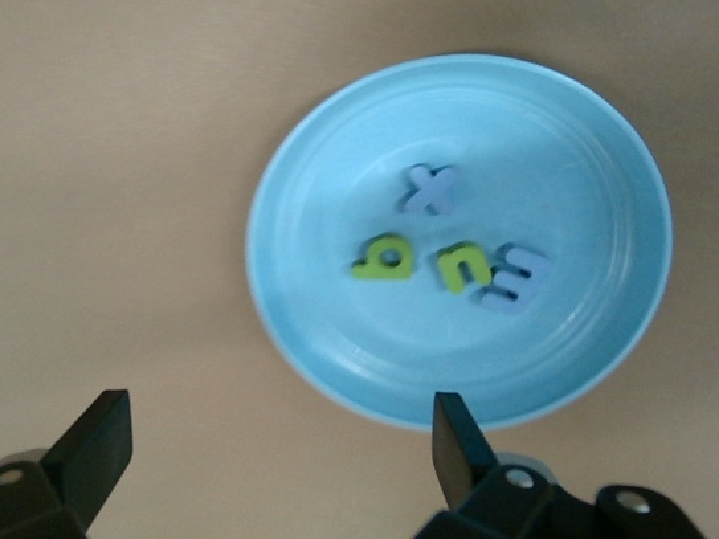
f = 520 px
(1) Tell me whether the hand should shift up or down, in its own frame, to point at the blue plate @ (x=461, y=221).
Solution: Shift up.
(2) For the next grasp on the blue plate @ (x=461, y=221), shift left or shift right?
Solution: Right for the blue plate @ (x=461, y=221).
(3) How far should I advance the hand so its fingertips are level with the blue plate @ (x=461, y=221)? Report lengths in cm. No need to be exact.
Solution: Around 11 cm to go.
